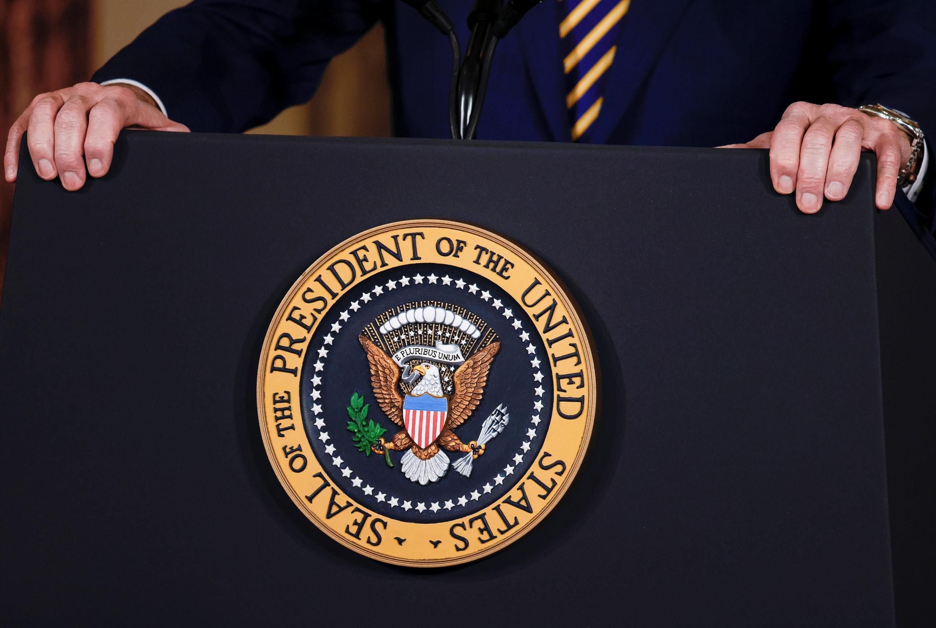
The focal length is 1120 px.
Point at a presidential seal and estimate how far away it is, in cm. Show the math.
Location: (428, 391)
Edges: (394, 563), (459, 223)
Apparent span = √((459 - 394)² + (563 - 223)²) = 346 px
True span ≈ 23.9 cm
Distance from the camera = focal length · true span / apparent span = 1120 · 23.9 / 346 = 77.4 cm
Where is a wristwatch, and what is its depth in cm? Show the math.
Location: (913, 139)
Edges: (883, 105), (918, 175)
Apparent span = √((918 - 883)² + (175 - 105)²) = 78 px
True span ≈ 6.4 cm
Distance from the camera = focal length · true span / apparent span = 1120 · 6.4 / 78 = 91.9 cm
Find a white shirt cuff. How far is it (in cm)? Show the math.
Location: (135, 84)
Edges: (112, 78), (163, 107)
Apparent span = √((163 - 112)² + (107 - 78)²) = 59 px
True span ≈ 5.4 cm
Distance from the camera = focal length · true span / apparent span = 1120 · 5.4 / 59 = 102.5 cm
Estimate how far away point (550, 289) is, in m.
0.767
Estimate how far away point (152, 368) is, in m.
0.793
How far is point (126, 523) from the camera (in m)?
0.783
